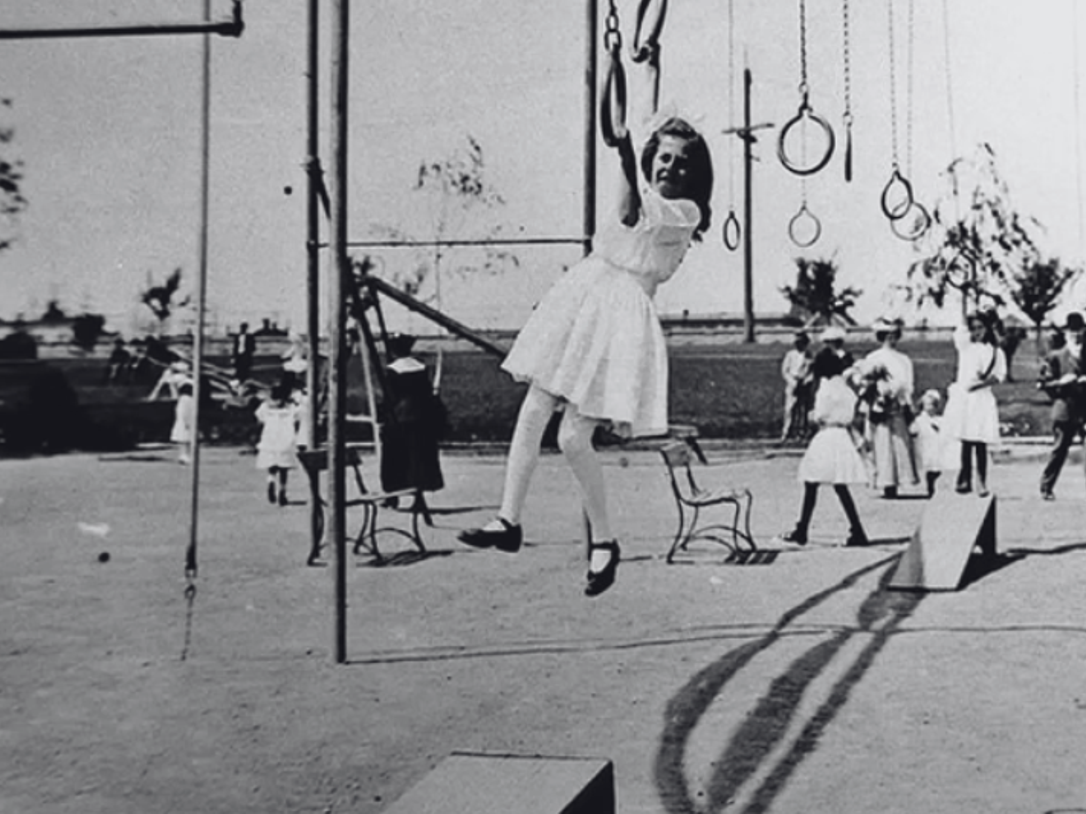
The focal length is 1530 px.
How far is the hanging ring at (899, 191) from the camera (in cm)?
1020.3
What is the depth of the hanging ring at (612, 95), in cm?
490.6
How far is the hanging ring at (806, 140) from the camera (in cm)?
756.2
